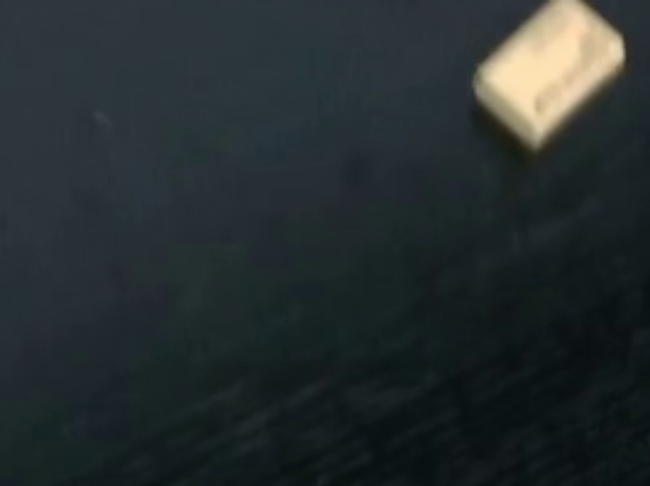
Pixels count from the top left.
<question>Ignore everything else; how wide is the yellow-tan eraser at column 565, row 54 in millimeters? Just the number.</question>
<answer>27</answer>
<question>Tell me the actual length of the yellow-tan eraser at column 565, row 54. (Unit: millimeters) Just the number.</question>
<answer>40</answer>
